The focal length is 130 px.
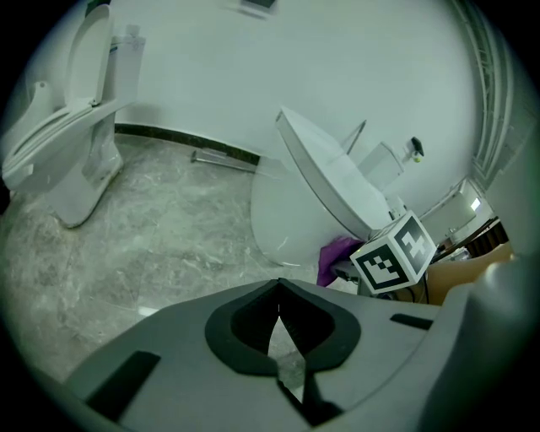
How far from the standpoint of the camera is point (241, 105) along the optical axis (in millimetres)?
652

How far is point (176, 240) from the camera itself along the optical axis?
45.3cm

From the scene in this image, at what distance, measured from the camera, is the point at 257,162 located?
101.8 centimetres

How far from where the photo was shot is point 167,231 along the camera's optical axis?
45.1cm

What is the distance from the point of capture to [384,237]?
0.350ft

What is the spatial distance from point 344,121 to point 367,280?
43.45 inches

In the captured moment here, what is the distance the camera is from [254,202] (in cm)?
67.2

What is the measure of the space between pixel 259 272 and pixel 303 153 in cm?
50.4

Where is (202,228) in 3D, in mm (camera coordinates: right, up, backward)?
(-334, -56, -541)

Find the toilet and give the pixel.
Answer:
(283, 214)

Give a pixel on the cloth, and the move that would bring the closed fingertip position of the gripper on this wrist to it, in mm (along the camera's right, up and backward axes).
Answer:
(335, 256), offset (115, -31, -135)

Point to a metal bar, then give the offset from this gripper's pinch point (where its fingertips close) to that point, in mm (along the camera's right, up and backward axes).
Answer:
[224, 159], offset (-403, 492, -785)

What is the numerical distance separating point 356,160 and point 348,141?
0.25 meters

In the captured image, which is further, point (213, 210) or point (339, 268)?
point (213, 210)

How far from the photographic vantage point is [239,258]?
1.785 ft

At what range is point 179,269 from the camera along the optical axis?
0.40 metres

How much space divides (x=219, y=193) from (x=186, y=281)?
482mm

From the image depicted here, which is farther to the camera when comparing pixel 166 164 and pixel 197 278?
pixel 166 164

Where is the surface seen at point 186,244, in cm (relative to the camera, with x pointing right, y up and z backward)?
(-37.2, -11.8, -46.8)

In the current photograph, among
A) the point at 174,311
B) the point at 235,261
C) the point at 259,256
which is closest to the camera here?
the point at 174,311
